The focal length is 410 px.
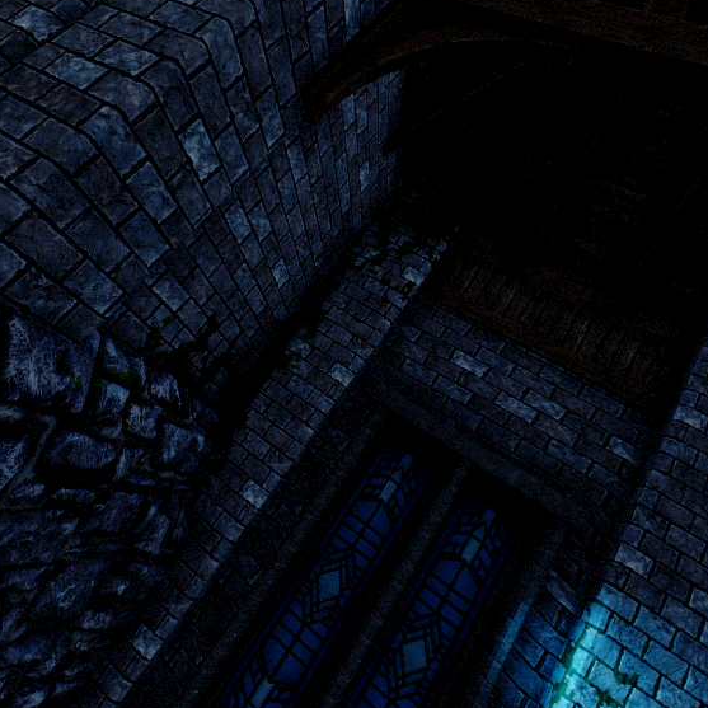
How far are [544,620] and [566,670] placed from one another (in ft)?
1.21

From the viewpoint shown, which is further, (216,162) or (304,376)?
(304,376)

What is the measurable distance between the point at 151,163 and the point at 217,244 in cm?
114

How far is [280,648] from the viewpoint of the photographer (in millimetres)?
4012

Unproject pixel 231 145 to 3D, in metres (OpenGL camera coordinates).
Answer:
(-0.73, 1.25, -2.39)

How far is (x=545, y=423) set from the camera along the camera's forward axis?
172 inches

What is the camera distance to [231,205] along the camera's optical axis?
3057mm

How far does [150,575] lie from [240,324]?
2.38m

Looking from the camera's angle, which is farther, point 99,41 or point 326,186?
point 326,186

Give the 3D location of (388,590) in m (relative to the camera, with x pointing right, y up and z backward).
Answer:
(0.31, -2.15, -3.76)

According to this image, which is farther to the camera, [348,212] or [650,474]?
[348,212]

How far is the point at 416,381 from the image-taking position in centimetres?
462

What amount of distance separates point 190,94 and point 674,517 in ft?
15.9

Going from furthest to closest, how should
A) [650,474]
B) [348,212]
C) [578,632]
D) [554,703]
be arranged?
[348,212]
[650,474]
[578,632]
[554,703]

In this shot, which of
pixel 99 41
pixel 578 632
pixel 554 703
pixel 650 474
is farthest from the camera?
pixel 650 474

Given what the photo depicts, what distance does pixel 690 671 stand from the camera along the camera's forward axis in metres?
3.27

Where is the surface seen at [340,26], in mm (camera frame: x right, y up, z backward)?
(-95, 2165, -2641)

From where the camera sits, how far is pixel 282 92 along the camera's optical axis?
8.25 feet

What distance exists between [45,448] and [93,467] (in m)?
0.44

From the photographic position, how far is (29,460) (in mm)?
2050

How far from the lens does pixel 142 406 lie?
2967 mm

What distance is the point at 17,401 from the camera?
1.85m

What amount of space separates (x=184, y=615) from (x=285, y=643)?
3.37 ft
